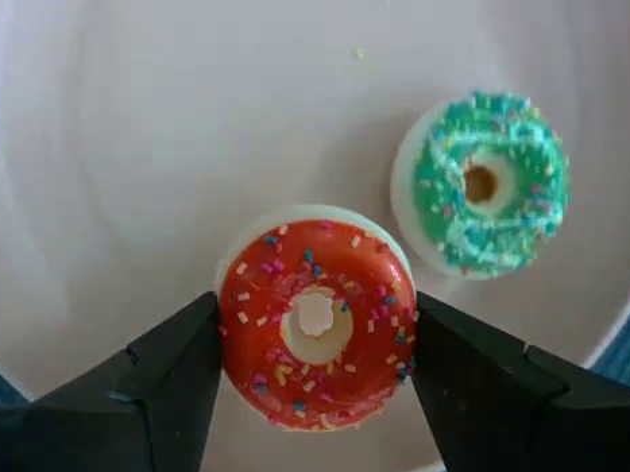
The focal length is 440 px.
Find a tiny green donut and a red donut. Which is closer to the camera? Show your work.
Tiny green donut: pixel (490, 181), depth: about 11.9 cm
Red donut: pixel (319, 271), depth: about 8.9 cm
Depths: 8.9 < 11.9
Closer to the camera: red donut
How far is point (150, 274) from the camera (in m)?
0.121
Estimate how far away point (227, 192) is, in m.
0.123
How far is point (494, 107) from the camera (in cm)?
11.1
